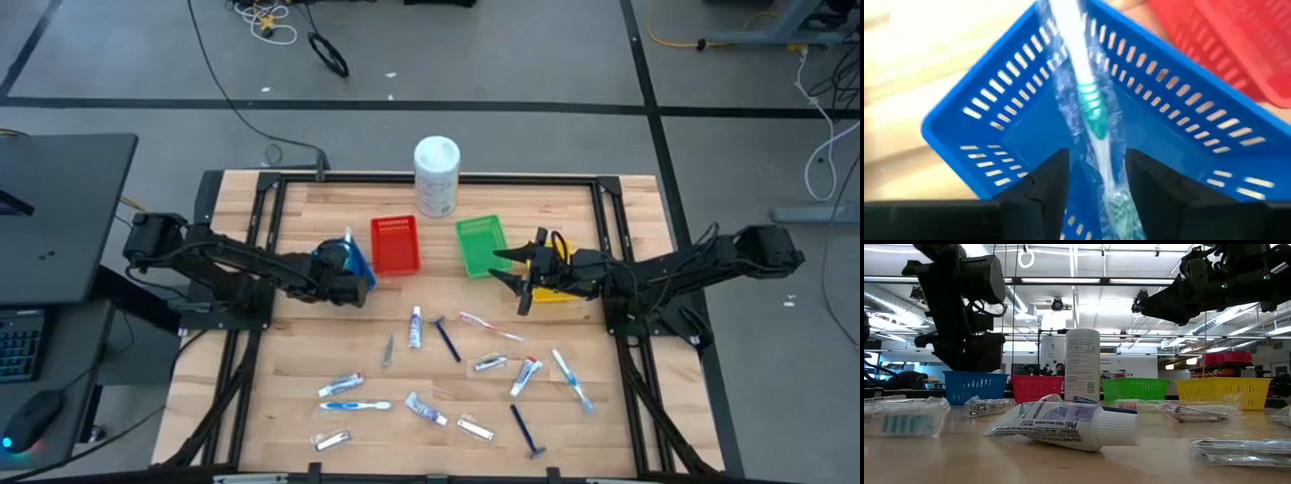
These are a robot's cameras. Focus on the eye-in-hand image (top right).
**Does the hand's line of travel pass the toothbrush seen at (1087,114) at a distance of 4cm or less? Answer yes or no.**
Yes.

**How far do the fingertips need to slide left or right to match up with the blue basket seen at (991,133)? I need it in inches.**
2.7in left, roughly.

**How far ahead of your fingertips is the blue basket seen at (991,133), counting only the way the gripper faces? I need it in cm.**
About 3.7cm along the axis.

